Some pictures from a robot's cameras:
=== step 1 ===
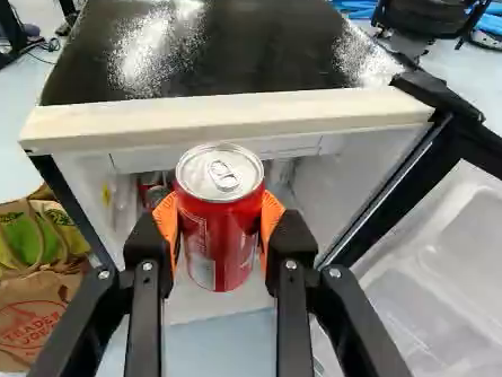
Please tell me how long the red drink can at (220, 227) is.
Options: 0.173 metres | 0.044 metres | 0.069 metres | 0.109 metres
0.109 metres
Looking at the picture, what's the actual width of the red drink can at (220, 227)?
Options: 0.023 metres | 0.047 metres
0.047 metres
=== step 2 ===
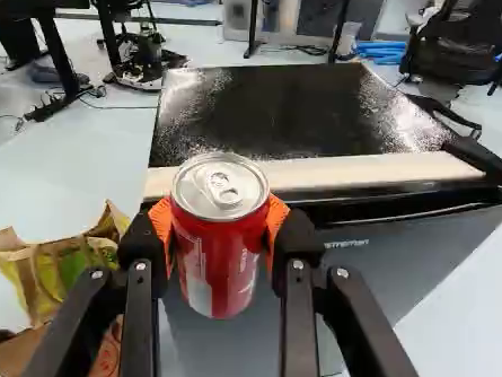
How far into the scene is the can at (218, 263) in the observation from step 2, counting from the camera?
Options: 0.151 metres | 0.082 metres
0.151 metres
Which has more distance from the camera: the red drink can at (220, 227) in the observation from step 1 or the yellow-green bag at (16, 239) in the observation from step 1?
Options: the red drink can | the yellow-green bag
the yellow-green bag
